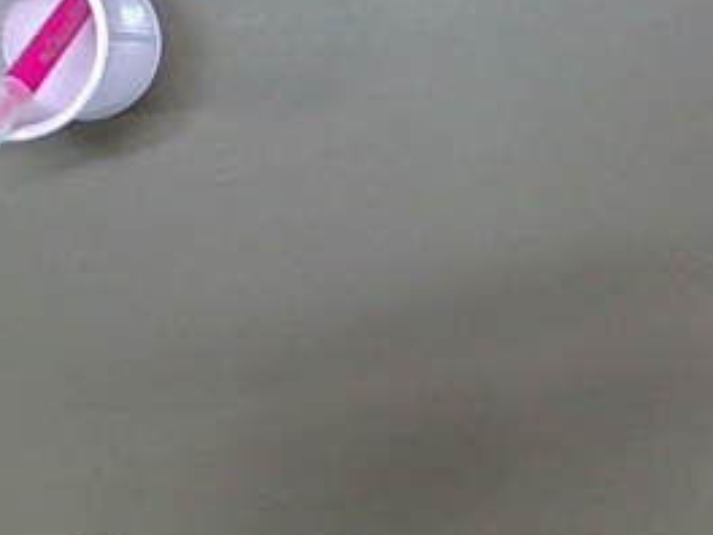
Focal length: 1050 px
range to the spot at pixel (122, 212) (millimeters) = 574
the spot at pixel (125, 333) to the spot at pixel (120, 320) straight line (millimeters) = 8
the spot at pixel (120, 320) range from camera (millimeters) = 585
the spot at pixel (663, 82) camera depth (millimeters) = 533
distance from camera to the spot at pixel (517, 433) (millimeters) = 578
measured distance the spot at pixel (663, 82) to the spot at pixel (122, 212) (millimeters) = 294
